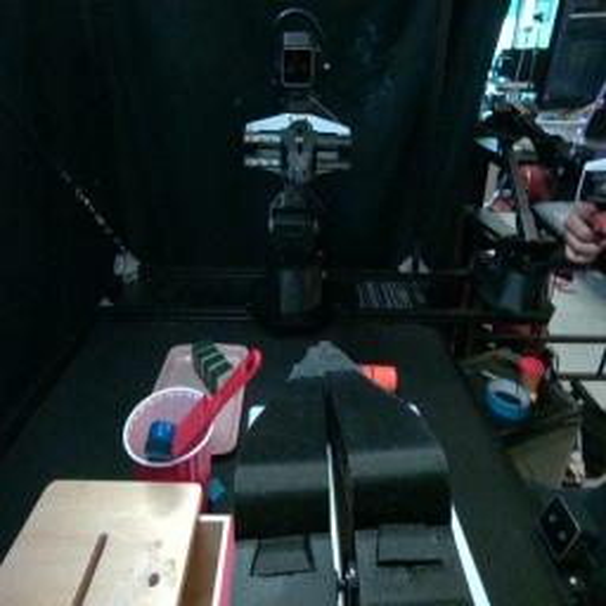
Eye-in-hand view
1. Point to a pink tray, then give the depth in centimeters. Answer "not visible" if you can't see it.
(171, 368), 66.2 cm
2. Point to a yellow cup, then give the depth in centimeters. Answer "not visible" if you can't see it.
not visible
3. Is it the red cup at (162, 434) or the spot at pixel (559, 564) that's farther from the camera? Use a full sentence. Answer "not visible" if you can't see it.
Depth comparison of the red cup at (162, 434) and the spot at pixel (559, 564): the farther is the spot at pixel (559, 564).
